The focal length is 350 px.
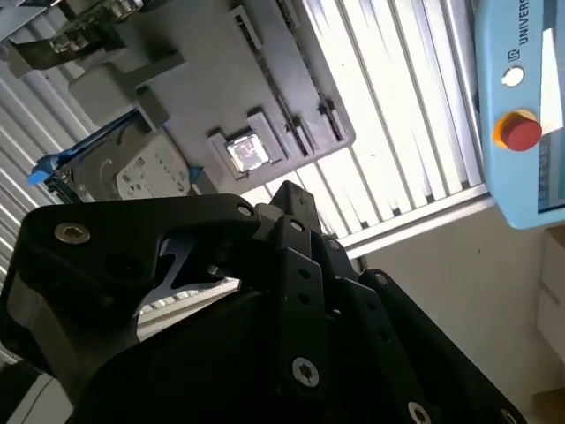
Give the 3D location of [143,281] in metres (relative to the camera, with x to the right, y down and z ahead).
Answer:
(-0.028, 0.014, 0.070)

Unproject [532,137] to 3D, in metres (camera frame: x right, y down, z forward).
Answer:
(0.221, -0.065, 0.305)

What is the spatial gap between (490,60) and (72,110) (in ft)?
1.298

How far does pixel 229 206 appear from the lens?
0.109m

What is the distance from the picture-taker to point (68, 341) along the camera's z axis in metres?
0.064

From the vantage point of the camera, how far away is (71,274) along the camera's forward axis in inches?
2.55

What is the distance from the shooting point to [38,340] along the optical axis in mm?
68

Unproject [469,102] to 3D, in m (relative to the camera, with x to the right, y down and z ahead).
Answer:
(0.185, -0.107, 0.342)

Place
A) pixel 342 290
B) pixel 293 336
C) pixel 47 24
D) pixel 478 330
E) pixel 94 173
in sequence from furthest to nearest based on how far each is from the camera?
pixel 478 330
pixel 47 24
pixel 94 173
pixel 342 290
pixel 293 336

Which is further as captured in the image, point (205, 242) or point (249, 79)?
point (249, 79)

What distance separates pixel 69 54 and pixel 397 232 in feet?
1.209

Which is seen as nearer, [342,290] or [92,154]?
[342,290]

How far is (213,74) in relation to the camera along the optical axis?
0.325m

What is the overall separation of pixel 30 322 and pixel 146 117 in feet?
0.894

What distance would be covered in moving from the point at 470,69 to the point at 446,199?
140 mm

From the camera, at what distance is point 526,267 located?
109.6 centimetres

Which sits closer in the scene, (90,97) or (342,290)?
(342,290)

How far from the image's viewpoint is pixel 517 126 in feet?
0.988

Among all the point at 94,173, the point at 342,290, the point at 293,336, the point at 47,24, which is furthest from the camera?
the point at 47,24

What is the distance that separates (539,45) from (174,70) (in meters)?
0.316

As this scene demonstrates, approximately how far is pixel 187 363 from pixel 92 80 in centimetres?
19.5

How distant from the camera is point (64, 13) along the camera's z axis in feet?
1.011

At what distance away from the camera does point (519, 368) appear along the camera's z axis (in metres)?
1.355
